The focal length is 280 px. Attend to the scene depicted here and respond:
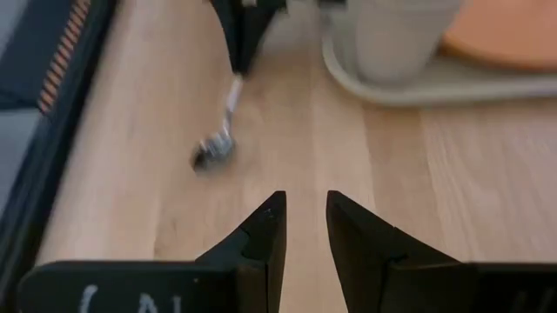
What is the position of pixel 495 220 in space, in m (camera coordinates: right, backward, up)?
(0.160, -0.208, -0.046)

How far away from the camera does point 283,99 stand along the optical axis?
0.277 m

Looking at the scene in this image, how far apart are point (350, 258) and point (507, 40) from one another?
11.44 inches

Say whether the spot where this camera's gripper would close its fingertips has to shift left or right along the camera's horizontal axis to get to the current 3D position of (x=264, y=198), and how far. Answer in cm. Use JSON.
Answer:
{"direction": "left", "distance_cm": 2.5}

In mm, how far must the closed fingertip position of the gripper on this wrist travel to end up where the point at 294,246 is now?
125

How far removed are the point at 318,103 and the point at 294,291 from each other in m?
0.165

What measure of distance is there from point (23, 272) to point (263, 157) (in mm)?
232

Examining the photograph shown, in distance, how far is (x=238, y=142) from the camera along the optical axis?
0.267 m

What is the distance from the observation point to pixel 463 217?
0.697 ft

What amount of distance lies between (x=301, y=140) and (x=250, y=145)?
0.048 m

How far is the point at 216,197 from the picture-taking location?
0.819ft

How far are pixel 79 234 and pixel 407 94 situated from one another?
12.50 inches

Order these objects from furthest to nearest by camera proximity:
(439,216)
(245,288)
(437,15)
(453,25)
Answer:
(453,25) > (439,216) > (437,15) > (245,288)

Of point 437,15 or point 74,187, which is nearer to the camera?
point 437,15

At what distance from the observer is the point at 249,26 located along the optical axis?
263mm

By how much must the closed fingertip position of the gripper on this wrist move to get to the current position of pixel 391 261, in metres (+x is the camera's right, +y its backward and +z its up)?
(0.013, 0.051, -0.002)

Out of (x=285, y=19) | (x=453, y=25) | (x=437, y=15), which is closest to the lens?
(x=437, y=15)

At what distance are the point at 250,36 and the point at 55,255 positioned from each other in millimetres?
270

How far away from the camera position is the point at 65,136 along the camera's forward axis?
289 millimetres

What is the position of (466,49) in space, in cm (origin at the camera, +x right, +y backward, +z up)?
(15.3, -23.1, 9.0)

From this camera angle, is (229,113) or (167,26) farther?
(167,26)

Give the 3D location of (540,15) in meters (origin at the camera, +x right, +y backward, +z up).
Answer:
(0.241, -0.261, 0.134)

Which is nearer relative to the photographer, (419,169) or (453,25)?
(419,169)

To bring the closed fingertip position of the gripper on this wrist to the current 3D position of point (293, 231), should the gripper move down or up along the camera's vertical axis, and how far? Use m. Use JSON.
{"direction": "down", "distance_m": 0.040}

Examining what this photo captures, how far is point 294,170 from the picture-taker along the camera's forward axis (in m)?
0.248

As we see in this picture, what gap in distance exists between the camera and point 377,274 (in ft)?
0.206

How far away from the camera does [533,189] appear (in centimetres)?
21.2
